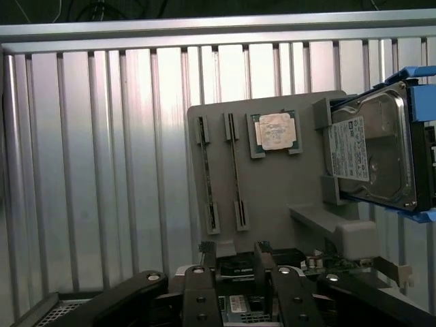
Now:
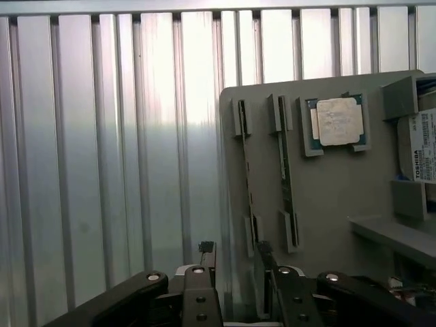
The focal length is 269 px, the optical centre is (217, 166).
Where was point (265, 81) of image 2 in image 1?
[222, 97]
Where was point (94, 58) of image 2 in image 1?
[90, 84]
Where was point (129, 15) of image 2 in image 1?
[117, 51]
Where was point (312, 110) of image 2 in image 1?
[256, 122]
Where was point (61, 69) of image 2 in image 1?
[65, 92]
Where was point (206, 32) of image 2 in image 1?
[176, 62]
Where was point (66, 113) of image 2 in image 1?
[69, 126]
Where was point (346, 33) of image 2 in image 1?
[285, 61]
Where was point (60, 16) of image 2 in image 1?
[64, 53]
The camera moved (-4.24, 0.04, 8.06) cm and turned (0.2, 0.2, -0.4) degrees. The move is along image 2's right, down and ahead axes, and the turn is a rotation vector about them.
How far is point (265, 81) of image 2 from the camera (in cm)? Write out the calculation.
Same point in image 1: (222, 97)
Lens distortion: small
With the camera's turn undone = (222, 97) rotated by (-0.2, -0.2, 0.4) degrees = (222, 98)
Shift in x = 222 - 265 = -43 px
Pixels from centre = 222 - 217 = 5 px
Depth = (focal length * move right - pixels from centre * move ahead) / shift = (269 * (-4.24) - 5 * 8.06) / (-43) = (-1140.56 - 40.3) / (-43) = -1180.86 / (-43) = 27.5 cm
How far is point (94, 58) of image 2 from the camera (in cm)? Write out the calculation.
Same point in image 1: (90, 84)
Lens distortion: small
With the camera's turn undone = (90, 84) rotated by (-0.2, -0.2, 0.4) degrees = (90, 84)
Shift in y = 84 - 58 = 26 px
Pixels from centre = 84 - 166 = -82 px
Depth = (focal length * move down - pixels from centre * move ahead) / shift = (269 * 0.04 - (-82) * 8.06) / 26 = (10.76 - (-660.92)) / 26 = 671.68 / 26 = 25.8 cm
